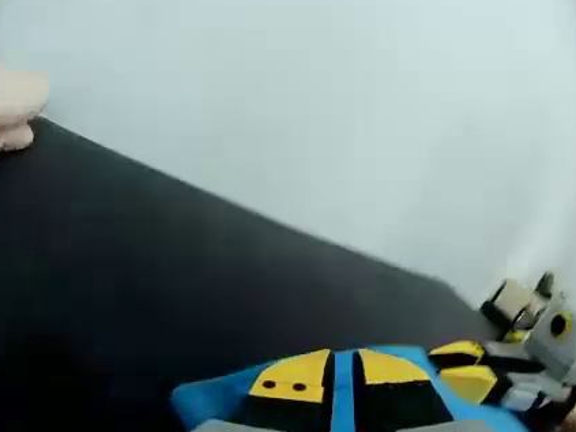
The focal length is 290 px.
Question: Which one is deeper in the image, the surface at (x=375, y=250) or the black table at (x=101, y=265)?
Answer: surface at (x=375, y=250)

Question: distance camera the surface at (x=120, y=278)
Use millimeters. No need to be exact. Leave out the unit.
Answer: 170

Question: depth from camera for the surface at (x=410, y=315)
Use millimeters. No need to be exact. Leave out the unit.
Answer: 395

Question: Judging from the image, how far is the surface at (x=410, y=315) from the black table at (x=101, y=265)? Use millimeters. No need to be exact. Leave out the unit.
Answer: 408

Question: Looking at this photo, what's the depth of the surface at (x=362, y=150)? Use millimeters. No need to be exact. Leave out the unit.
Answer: 468

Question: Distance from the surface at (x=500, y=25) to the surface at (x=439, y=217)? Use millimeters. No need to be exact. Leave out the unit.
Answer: 506

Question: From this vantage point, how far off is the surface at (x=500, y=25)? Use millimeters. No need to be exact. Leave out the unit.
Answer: 411

